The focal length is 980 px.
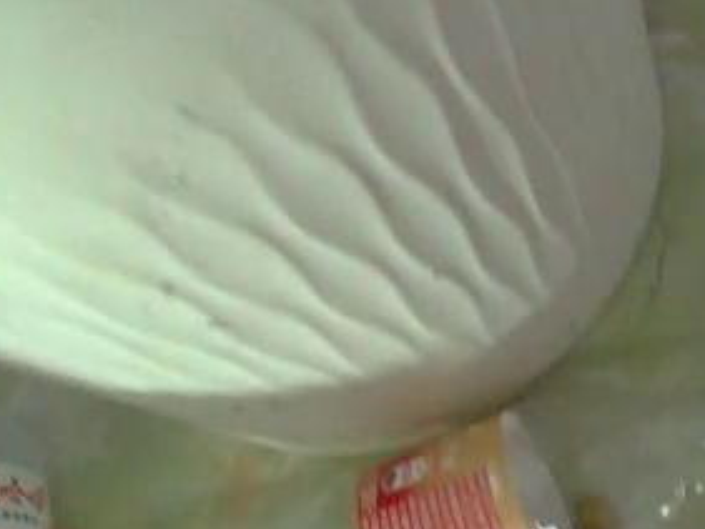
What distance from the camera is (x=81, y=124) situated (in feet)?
0.43

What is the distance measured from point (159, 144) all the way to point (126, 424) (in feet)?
0.86

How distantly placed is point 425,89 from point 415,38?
0.038ft

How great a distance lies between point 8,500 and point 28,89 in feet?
0.86

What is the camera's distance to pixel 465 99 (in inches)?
7.21

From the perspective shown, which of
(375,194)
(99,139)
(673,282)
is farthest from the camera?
(673,282)

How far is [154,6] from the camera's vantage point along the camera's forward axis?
0.12 meters

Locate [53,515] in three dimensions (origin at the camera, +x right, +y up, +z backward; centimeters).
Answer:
(-11.5, -9.7, -38.2)

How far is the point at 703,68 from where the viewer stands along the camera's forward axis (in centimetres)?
33.1

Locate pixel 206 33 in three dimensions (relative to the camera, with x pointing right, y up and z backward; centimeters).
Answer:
(-1.9, 3.1, -13.3)

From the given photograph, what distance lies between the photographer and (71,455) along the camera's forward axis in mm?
390

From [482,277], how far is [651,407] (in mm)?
101

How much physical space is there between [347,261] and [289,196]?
0.03 m

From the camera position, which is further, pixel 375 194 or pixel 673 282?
pixel 673 282

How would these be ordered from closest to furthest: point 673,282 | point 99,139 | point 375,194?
point 99,139
point 375,194
point 673,282

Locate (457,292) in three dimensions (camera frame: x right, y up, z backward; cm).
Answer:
(2.4, -0.6, -22.3)

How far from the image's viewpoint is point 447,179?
0.19 m

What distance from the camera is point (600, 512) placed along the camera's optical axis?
0.29 meters

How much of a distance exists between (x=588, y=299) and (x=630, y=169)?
4.0 cm

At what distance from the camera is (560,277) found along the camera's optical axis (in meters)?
0.26

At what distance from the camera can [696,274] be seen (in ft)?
1.00
